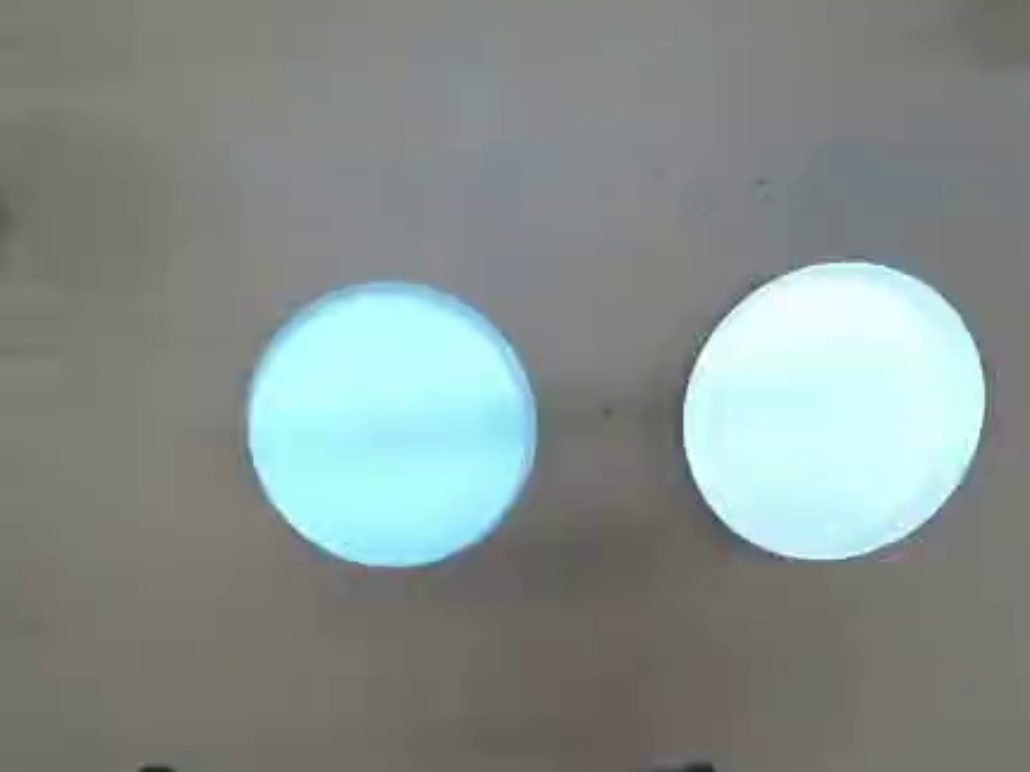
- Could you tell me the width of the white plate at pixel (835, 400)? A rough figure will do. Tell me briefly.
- Roughly 18 centimeters.
